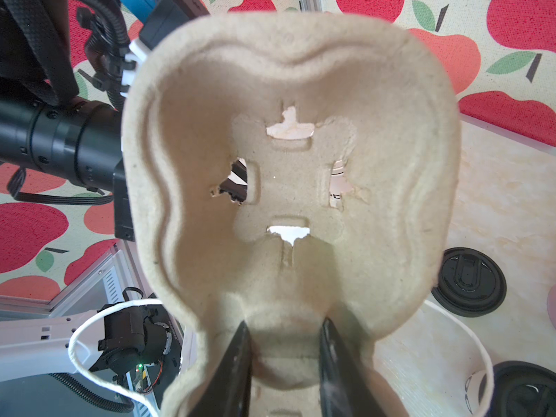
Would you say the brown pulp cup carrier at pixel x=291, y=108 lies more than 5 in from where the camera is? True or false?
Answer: False
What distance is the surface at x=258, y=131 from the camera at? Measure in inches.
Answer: 4.4
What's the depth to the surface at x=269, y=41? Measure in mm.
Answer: 67
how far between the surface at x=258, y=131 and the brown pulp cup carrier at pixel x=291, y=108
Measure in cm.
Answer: 2.4
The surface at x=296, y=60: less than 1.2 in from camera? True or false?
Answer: False
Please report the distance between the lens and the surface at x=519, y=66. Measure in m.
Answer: 0.379
